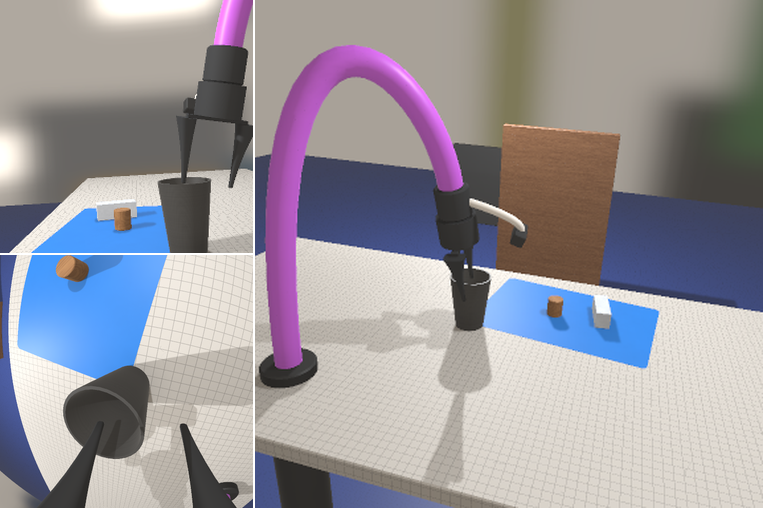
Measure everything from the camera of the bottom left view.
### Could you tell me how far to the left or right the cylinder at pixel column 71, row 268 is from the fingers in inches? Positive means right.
-4

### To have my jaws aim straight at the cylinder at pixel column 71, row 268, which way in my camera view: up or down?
up

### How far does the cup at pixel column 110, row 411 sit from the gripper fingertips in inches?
3

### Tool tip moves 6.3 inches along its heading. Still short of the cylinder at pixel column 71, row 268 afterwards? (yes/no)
No.

